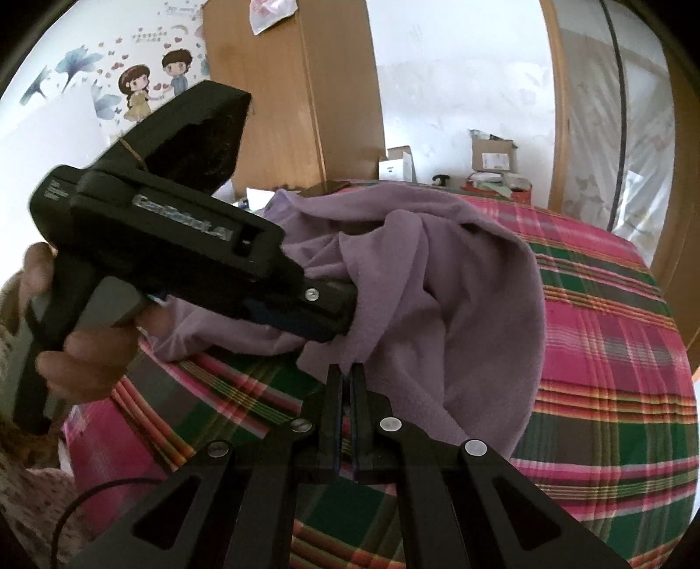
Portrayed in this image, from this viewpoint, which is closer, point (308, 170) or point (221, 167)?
point (221, 167)

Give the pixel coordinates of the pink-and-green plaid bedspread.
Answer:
(613, 350)

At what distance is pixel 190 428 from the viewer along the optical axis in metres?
0.167

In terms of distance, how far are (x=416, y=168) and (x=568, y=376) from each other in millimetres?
1492

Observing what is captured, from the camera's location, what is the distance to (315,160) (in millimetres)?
1077

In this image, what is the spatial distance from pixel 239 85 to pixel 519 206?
144.8 cm

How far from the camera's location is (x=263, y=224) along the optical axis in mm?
72

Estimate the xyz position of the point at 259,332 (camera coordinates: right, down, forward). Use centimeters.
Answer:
(-7.6, 2.7, 22.0)

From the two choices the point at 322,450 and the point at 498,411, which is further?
the point at 498,411

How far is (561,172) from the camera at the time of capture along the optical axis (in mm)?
878

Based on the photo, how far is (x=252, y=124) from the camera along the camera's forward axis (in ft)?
3.705

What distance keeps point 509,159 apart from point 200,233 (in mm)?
1310

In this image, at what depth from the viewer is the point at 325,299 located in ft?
0.370

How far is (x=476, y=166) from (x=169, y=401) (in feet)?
4.421

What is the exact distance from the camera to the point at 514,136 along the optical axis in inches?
36.90

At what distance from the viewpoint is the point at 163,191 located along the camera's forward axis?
0.060 meters

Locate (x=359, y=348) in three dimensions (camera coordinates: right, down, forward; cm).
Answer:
(0.5, 2.2, 12.5)

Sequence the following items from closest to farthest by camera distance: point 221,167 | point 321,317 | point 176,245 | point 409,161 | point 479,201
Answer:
point 176,245 → point 321,317 → point 221,167 → point 479,201 → point 409,161
